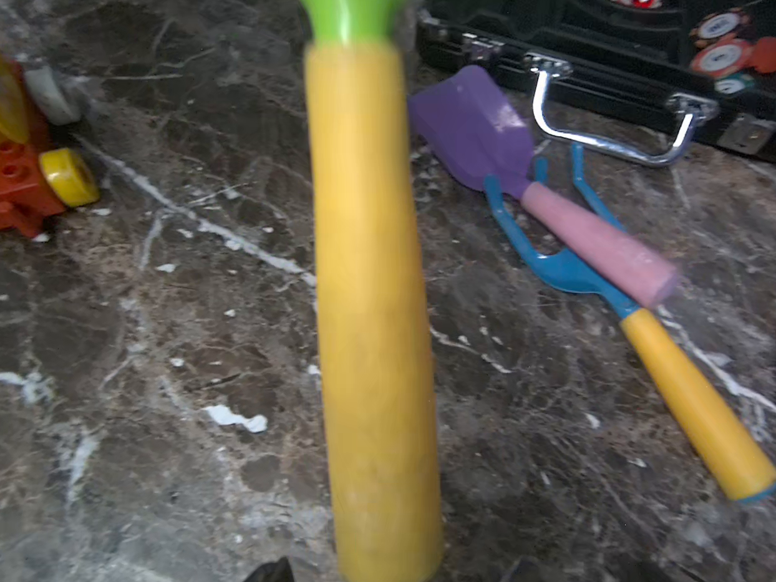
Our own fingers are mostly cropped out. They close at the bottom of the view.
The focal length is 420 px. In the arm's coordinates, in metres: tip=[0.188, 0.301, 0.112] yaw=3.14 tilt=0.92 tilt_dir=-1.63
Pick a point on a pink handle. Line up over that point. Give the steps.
Pink handle: at (601, 244)
Where the gripper would land: (435, 569)
Offset right in the picture ≈ 0.088 m
Offset up in the picture ≈ 0.151 m
Picture right, in the arm's axes = (cos(yaw), sin(yaw)) = (cos(3.14), sin(3.14)) = (-1.000, 0.002)
Picture up, in the arm's axes = (-sin(yaw), cos(yaw)) = (-0.002, -1.000)
Move = offset right * picture right + offset up * picture up = 0.088 * (-1.000, 0.002) + 0.151 * (-0.002, -1.000) = (-0.088, -0.151) m
Target = tip + move = (0.188, 0.301) + (-0.088, -0.151) = (0.100, 0.150) m
Distance to move = sqrt((-0.088)^2 + (-0.151)^2) = 0.175 m
Lined up to begin with (within 0.02 m)? 0.175 >= 0.02, so no
